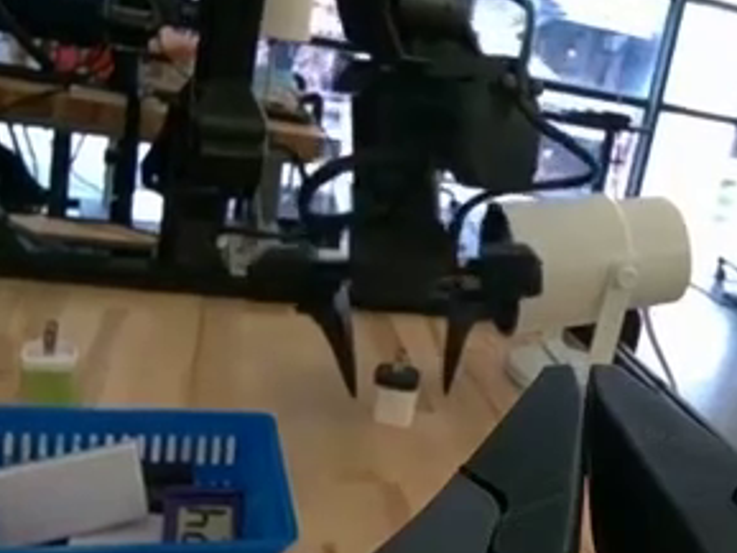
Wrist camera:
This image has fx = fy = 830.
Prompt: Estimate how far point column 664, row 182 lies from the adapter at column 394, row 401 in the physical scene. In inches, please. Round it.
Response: 164

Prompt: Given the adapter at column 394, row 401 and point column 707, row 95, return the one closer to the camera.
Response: adapter at column 394, row 401

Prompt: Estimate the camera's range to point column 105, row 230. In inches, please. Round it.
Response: 34

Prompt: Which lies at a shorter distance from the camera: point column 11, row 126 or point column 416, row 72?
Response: point column 416, row 72

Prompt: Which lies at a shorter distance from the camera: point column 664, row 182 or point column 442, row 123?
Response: point column 442, row 123

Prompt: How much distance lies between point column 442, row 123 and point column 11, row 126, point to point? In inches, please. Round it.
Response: 55

